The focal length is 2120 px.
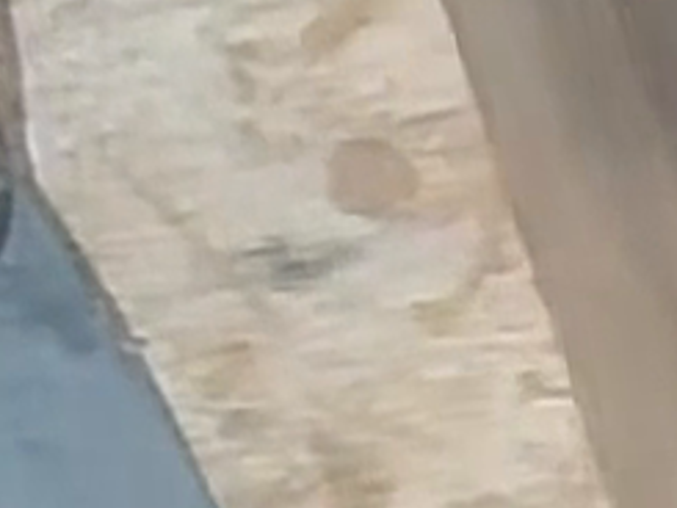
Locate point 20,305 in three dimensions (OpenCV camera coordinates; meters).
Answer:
(-0.054, 0.009, 0.360)

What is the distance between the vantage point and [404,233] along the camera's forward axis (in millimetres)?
380

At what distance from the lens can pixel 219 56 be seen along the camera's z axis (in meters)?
0.41

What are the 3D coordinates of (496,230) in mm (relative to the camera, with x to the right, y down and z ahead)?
(28, -4, 381)

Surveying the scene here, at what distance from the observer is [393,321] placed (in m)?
0.37

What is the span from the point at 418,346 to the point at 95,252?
60 mm

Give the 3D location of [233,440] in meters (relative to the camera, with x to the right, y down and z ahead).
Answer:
(-0.017, 0.031, 0.350)

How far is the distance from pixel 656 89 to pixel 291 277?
0.238 ft

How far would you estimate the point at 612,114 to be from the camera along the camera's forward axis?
343 millimetres

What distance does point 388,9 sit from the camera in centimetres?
41.7

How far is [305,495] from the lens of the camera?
344mm

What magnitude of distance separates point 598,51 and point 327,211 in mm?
60

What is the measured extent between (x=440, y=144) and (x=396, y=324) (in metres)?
0.04

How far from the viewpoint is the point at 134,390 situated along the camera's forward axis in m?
0.35

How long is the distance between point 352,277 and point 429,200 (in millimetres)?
23

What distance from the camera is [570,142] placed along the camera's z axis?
0.34m

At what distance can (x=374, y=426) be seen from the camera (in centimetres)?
35.3
